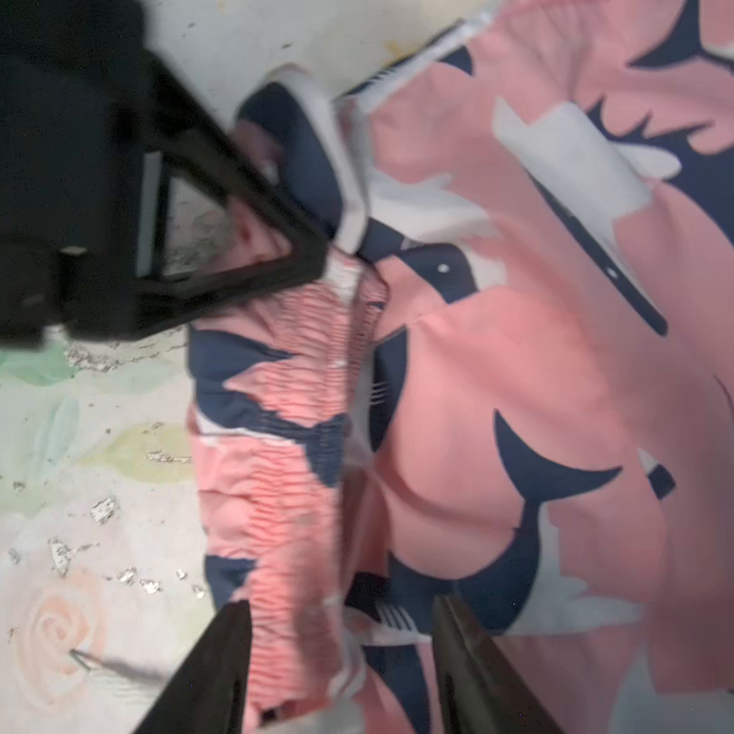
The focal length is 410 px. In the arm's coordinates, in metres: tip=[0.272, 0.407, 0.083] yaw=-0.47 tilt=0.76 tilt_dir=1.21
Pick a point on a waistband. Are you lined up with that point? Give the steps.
Waistband: at (297, 444)
Going straight down, the gripper lands at: (337, 588)
Offset right in the picture ~ -0.011 m
Offset up in the picture ~ 0.038 m
Picture right, in the arm's axes = (cos(yaw), sin(yaw)) = (cos(-0.47), sin(-0.47)) = (0.892, -0.453)
Picture up, in the arm's axes = (-sin(yaw), cos(yaw)) = (0.453, 0.892)
Move = offset right * picture right + offset up * picture up = -0.011 * (0.892, -0.453) + 0.038 * (0.453, 0.892) = (0.007, 0.039) m
New position = tip + move = (0.272, 0.407) + (0.007, 0.039) = (0.279, 0.446) m
Distance to move = sqrt(0.007**2 + 0.039**2) = 0.040 m
Lined up (within 0.02 m)? 0.040 >= 0.02, so no
